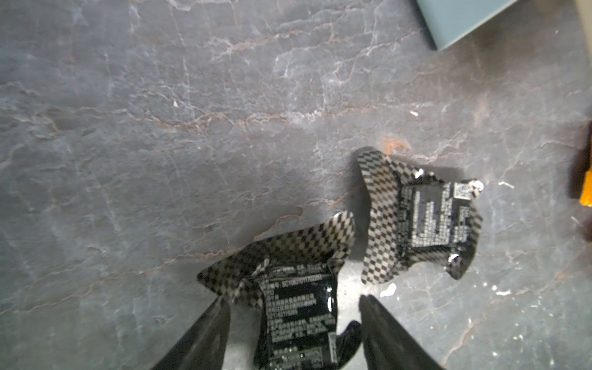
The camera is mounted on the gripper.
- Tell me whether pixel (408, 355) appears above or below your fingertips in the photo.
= below
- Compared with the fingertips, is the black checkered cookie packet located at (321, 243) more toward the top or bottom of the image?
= top
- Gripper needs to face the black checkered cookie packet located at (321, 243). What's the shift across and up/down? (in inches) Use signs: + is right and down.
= (0.5, -0.7)
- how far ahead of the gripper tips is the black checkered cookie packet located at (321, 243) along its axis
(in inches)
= 0.7
